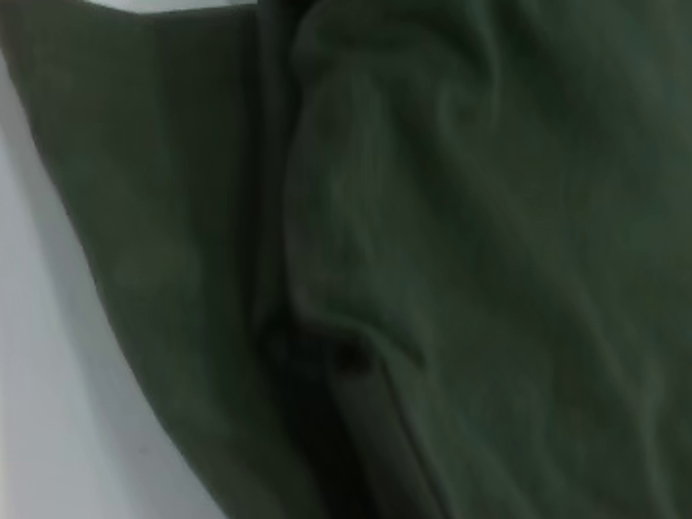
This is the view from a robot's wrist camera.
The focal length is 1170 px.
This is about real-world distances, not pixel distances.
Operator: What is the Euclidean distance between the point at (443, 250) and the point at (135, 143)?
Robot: It's about 2.9 inches.
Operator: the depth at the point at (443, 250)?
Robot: It's 10.8 inches away.
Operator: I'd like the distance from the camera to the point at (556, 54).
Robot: Estimated at 12.1 inches.
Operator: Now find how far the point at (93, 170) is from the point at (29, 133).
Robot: I get 0.6 inches.
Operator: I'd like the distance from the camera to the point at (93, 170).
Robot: It's roughly 9.9 inches from the lens.
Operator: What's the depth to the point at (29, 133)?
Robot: Close to 9.9 inches.
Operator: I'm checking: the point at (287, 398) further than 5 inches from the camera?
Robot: Yes.
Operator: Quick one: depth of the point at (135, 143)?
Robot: 10.2 inches.
